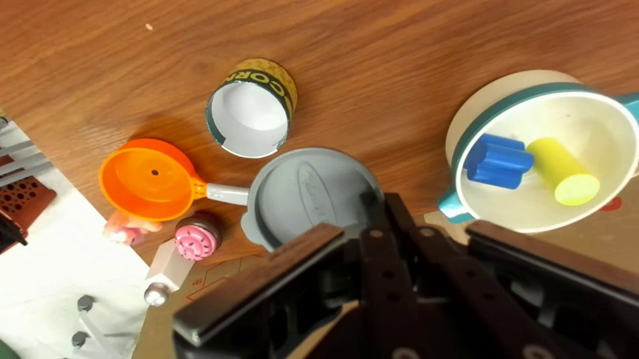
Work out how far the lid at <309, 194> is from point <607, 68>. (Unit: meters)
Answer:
0.26 meters
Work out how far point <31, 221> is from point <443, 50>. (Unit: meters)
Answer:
1.56 meters
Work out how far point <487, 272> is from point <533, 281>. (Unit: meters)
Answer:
0.02 meters
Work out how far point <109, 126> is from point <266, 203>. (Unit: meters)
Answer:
0.24 meters
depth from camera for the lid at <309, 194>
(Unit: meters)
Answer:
Somewhere near 0.19 meters.
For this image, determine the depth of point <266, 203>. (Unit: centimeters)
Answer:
About 19 centimeters.
